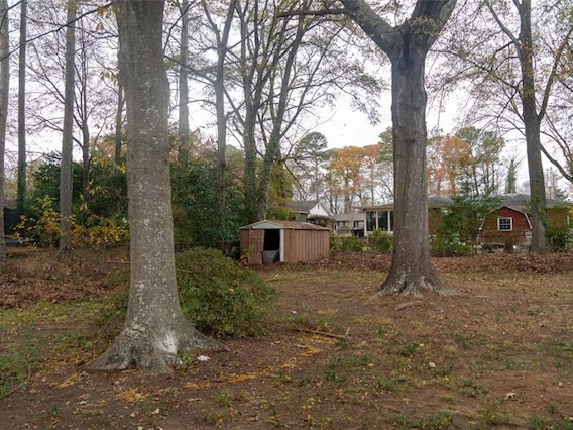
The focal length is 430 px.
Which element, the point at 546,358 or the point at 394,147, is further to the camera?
the point at 394,147

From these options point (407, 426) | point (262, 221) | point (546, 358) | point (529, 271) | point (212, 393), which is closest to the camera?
point (407, 426)

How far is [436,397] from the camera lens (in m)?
3.09

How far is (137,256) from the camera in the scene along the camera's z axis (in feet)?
12.4

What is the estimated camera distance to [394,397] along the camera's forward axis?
3.10 meters

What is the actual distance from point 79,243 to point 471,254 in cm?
1313

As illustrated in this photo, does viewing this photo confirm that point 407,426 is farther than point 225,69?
No

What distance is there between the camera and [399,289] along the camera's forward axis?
726 centimetres

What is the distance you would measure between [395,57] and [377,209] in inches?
904

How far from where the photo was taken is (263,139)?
23.3 metres

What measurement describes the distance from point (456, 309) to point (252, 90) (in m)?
13.4

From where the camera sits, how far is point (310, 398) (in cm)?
309

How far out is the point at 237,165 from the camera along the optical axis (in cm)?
2234

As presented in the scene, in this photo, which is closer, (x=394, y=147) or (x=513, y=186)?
(x=394, y=147)

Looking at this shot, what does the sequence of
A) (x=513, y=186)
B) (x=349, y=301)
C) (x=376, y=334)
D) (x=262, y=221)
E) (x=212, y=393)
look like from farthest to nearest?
1. (x=513, y=186)
2. (x=262, y=221)
3. (x=349, y=301)
4. (x=376, y=334)
5. (x=212, y=393)

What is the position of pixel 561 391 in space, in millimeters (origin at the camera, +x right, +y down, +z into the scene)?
(2040, 1307, 3134)

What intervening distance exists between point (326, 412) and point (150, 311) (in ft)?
5.77

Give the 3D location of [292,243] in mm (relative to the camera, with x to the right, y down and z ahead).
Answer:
(195, 990, 14821)

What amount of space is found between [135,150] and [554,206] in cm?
2439

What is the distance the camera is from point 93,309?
273 inches

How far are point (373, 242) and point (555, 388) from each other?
47.2 feet

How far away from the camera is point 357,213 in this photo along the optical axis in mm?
46503

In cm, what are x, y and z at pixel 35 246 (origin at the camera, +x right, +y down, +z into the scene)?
(-671, 85, 1174)
